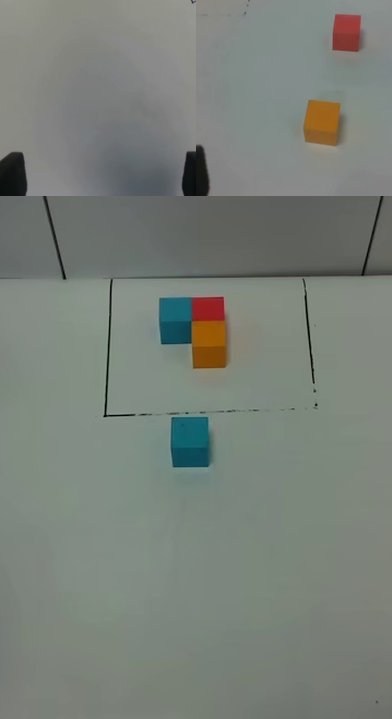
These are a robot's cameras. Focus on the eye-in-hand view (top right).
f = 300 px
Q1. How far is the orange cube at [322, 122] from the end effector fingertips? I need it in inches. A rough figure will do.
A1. 9 inches

